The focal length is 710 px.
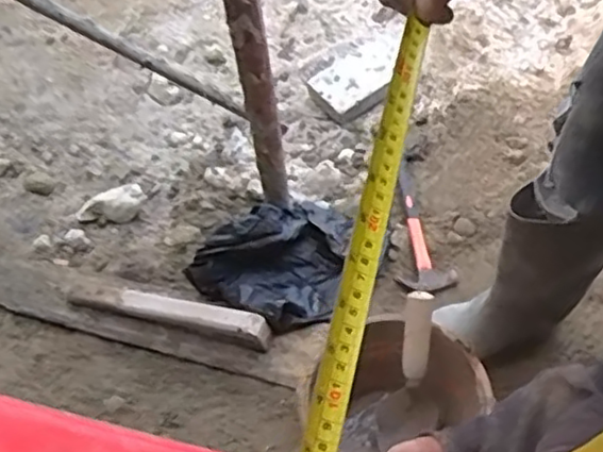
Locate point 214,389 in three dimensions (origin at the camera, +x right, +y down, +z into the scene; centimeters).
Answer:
(-12.7, 24.9, 107.2)

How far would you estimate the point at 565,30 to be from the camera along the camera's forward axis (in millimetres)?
1440

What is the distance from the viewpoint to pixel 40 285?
1199mm

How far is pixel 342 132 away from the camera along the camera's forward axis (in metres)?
1.310

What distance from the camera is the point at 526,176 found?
1.242m

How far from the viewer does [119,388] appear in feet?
3.643

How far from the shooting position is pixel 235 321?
1.068m

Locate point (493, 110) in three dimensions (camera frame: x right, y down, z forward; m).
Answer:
(0.372, -0.219, 1.332)

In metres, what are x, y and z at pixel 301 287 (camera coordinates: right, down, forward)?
(0.005, 0.102, 1.145)

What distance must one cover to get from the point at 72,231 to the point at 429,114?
669 mm

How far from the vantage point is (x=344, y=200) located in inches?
47.96

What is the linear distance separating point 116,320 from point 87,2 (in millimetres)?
753

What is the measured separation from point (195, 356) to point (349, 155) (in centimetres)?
45.1

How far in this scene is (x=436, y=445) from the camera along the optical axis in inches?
14.47

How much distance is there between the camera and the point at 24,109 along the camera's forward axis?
141.0cm
